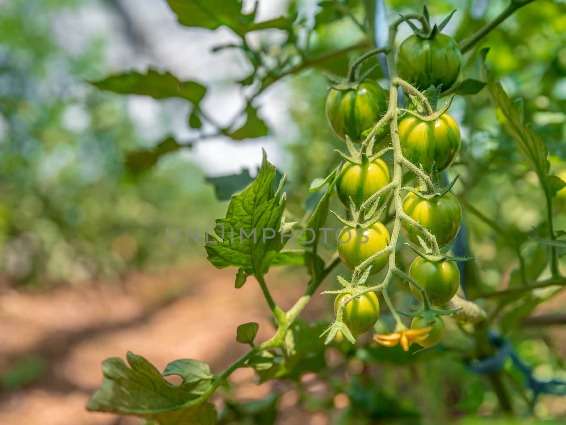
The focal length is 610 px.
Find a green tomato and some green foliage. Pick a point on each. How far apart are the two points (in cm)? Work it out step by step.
Green tomato: pixel (429, 61), depth ≈ 27.8 cm
Green foliage: pixel (156, 393), depth ≈ 30.3 cm
Offset in the image plane ≈ 20.4 cm
Depth offset = 30.3 − 27.8 = 2.5 cm
Distance = √(offset in the image plane² + depth offset²) = √(20.4² + 2.5²) = 20.6 cm
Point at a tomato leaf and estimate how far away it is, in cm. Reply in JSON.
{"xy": [521, 132], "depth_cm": 30.4}
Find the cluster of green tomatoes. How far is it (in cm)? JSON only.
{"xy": [376, 177], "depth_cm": 26.2}
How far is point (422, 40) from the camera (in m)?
0.28
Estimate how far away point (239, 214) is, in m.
0.27
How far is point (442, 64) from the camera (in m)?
0.28
